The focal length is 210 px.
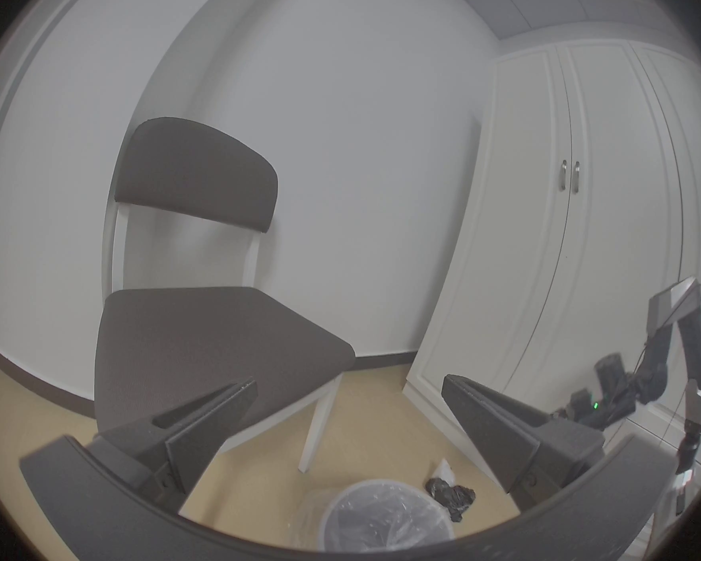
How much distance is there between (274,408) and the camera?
20.1 centimetres

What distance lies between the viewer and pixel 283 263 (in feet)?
2.32

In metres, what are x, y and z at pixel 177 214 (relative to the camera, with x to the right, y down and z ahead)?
(-0.523, -0.198, 0.487)

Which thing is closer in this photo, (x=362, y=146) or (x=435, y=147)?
(x=362, y=146)

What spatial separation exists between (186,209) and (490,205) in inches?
37.55

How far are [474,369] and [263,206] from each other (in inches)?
34.26

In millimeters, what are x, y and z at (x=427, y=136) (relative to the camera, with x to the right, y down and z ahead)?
(369, -684, 817)

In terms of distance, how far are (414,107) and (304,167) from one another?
61.9 centimetres

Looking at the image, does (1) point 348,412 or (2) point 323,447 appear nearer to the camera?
(2) point 323,447

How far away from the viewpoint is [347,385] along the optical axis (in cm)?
89.6

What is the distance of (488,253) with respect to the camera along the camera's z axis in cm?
66.8

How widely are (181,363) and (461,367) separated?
83.3 centimetres

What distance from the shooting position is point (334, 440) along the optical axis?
58.5cm

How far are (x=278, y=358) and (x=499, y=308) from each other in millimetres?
697

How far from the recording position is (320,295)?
2.664 feet

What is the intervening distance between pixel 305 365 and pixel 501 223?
0.78 m

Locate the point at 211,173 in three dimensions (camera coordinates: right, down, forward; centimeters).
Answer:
(-30.5, -23.5, 36.5)

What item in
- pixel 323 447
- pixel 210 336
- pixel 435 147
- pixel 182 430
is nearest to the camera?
pixel 182 430

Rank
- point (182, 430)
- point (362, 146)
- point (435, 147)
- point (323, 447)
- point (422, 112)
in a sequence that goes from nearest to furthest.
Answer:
1. point (182, 430)
2. point (323, 447)
3. point (362, 146)
4. point (422, 112)
5. point (435, 147)

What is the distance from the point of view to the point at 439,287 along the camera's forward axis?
1.15 meters

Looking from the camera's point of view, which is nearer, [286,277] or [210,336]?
[210,336]

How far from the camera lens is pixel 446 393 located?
85 mm

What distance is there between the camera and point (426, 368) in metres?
0.83
